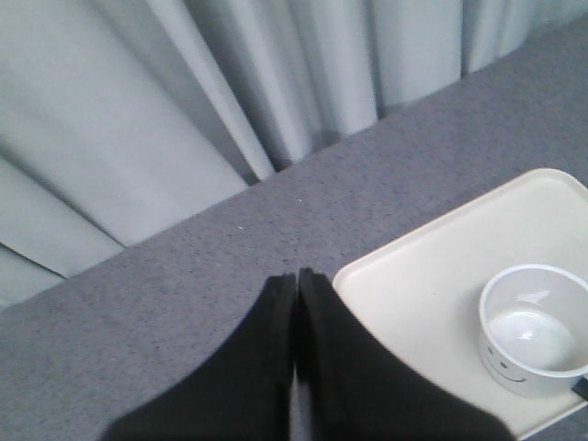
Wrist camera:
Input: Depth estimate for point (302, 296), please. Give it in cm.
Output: 10.6cm.
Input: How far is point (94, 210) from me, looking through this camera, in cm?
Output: 56.6cm.
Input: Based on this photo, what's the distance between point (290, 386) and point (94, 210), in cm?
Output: 53.7cm.
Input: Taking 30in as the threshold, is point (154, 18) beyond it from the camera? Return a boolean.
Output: False
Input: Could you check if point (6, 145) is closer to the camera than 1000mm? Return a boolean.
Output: True
